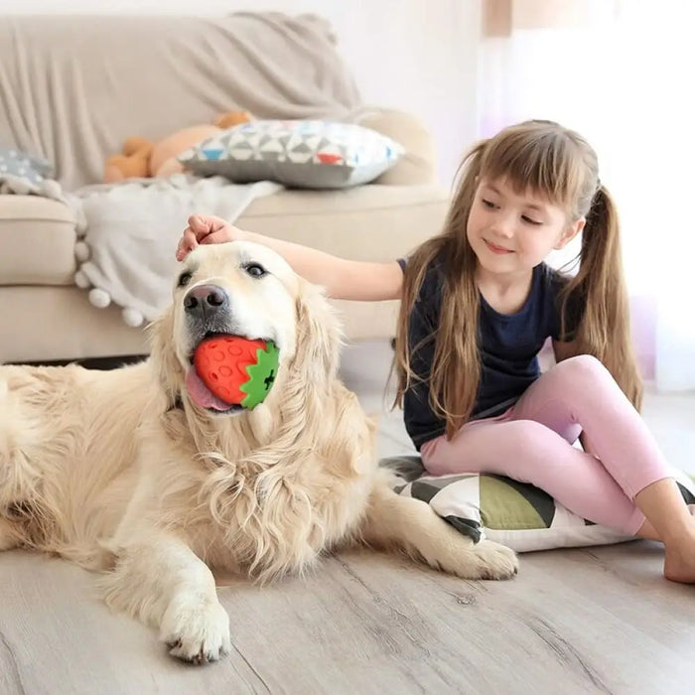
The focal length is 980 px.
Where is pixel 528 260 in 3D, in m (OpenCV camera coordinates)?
(0.35, -0.17, 1.91)

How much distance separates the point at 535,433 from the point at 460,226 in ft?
1.59

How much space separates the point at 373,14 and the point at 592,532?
10.3ft

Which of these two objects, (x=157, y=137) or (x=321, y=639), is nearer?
(x=321, y=639)

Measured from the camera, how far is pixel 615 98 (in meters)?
3.58

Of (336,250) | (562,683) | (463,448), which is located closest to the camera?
(562,683)

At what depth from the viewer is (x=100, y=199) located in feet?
9.18

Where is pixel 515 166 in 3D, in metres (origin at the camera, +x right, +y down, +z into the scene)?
(0.32, -0.35, 1.87)

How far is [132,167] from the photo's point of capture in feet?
11.6

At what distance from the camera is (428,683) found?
1.29 meters

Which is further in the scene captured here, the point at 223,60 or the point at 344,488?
the point at 223,60

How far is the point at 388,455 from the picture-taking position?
7.87 ft

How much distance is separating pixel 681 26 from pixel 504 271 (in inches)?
72.3

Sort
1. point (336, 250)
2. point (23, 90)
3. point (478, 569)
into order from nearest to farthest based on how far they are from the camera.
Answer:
point (478, 569) < point (336, 250) < point (23, 90)

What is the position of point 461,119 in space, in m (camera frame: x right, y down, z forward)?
(0.52, -1.05, 4.50)

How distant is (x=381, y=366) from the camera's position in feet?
11.9

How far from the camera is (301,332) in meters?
1.69

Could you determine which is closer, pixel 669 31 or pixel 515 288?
pixel 515 288

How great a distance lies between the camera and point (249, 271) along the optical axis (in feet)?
5.33

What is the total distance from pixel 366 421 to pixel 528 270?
0.51 metres

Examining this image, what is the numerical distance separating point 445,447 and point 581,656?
0.67 m

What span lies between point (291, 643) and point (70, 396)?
31.9 inches

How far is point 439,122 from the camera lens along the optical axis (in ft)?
14.8
